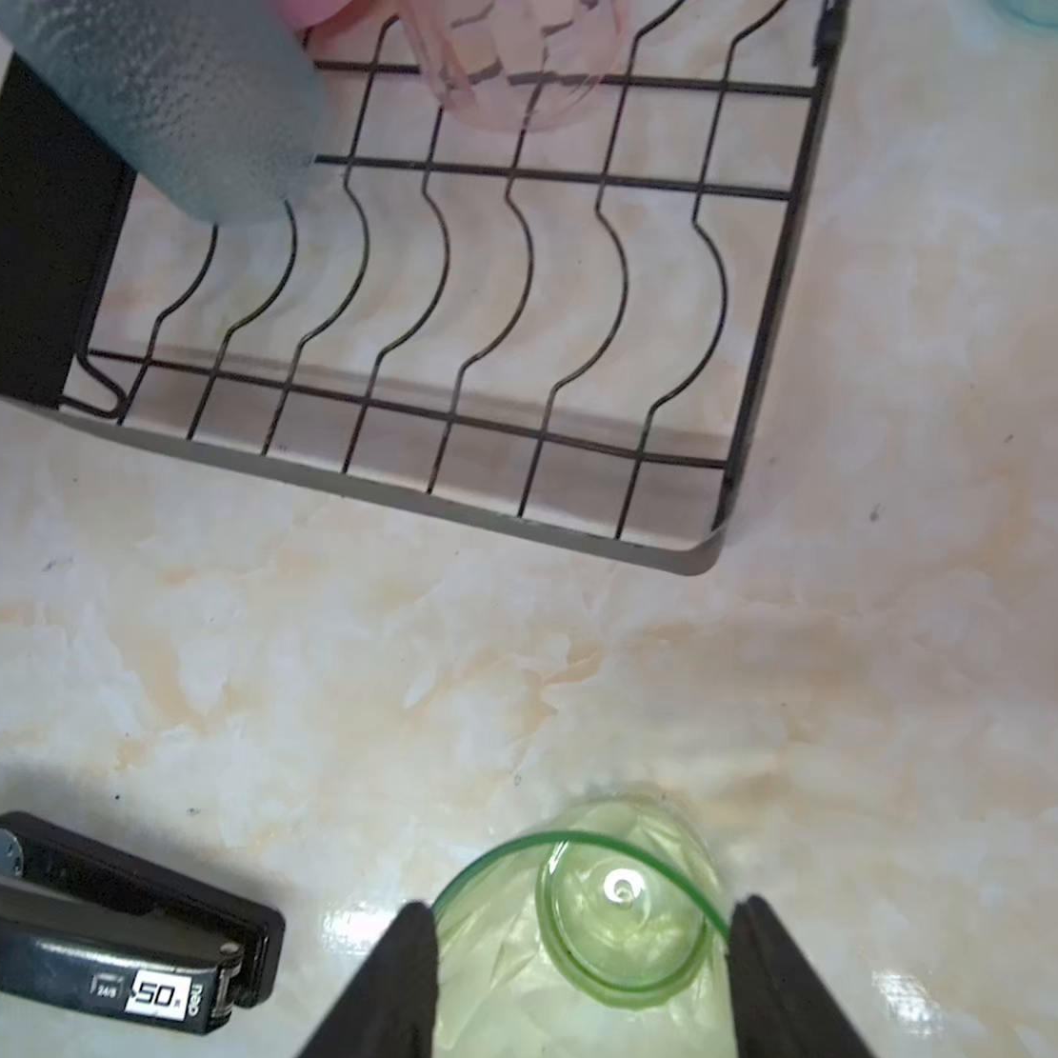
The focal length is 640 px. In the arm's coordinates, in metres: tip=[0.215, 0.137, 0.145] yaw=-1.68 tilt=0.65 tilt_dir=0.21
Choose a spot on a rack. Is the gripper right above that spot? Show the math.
Rack: at (489, 339)
Spot straight below the gripper: (657, 784)
Error right in the image ≈ -0.062 m
Error up in the image ≈ 0.160 m
Image right, in the arm's axes = (cos(yaw), sin(yaw)) = (cos(-1.68), sin(-1.68)) = (-0.109, -0.994)
Image up, in the arm's axes = (-sin(yaw), cos(yaw)) = (0.994, -0.109)
Move = error right × image right + error up × image up = -0.062 × (-0.109, -0.994) + 0.160 × (0.994, -0.109) = (0.166, 0.044) m
New position = tip + move = (0.215, 0.137) + (0.166, 0.044) = (0.381, 0.181) m
Length of the move = √(0.166² + 0.044²) = 0.172 m
Lined up (within 0.02 m)? 0.172 ≥ 0.02, so no
